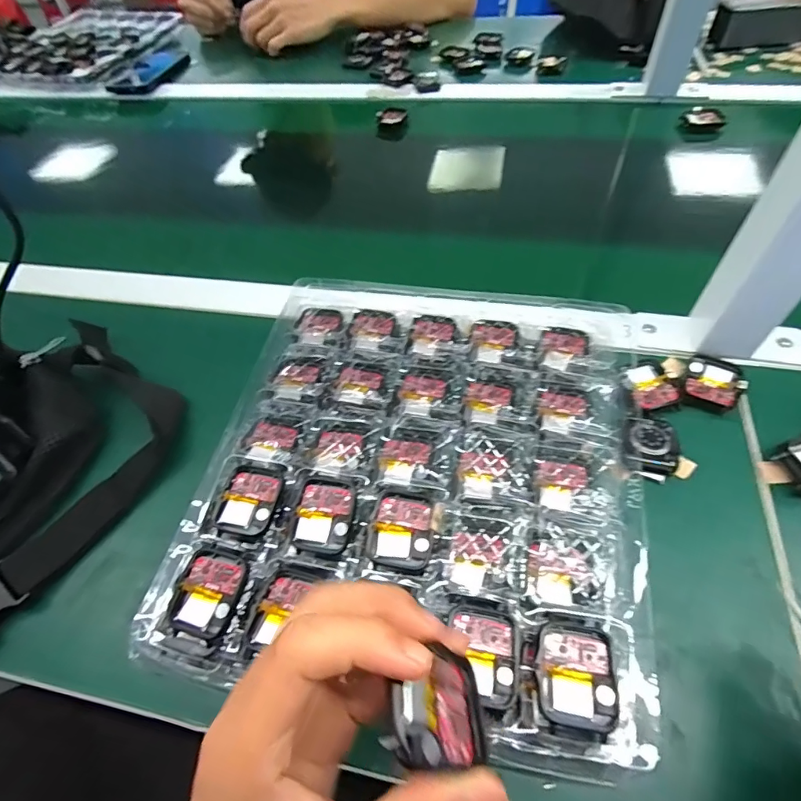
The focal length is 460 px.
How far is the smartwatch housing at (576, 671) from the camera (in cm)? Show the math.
Opposite edges: (577, 628), (577, 730)
Real size ≈ 4.9 cm
Size in the image = 730 − 628 = 102 px
Depth = focal length × real size / size in the image = 460 × 4.9 / 102 = 22.1 cm
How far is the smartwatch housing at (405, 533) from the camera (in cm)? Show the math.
Opposite edges: (401, 494), (401, 571)
Real size ≈ 4.6 cm
Size in the image = 571 − 494 = 77 px
Depth = focal length × real size / size in the image = 460 × 4.6 / 77 = 27.5 cm
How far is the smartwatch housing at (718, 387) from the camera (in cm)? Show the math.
Opposite edges: (682, 384), (746, 384)
Real size ≈ 4.7 cm
Size in the image = 746 − 682 = 64 px
Depth = focal length × real size / size in the image = 460 × 4.7 / 64 = 33.8 cm
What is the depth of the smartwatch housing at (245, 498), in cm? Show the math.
Opposite edges: (261, 468), (237, 535)
Real size ≈ 4.4 cm
Size in the image = √((261 − 237)² + (535 − 468)²) = 71 px
Depth = focal length × real size / size in the image = 460 × 4.4 / 71 = 28.5 cm
